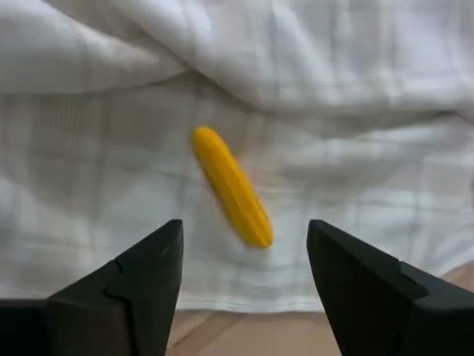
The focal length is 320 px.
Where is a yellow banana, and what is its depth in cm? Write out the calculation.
Pixel: (236, 196)
Opposite edges: (198, 127), (265, 246)
Apparent span = √((265 - 198)² + (246 - 127)²) = 137 px
True span ≈ 6.5 cm
Distance = focal length × true span / apparent span = 320 × 6.5 / 137 = 15.2 cm
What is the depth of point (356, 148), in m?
0.174
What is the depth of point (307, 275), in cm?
18.0
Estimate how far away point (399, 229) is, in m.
0.193
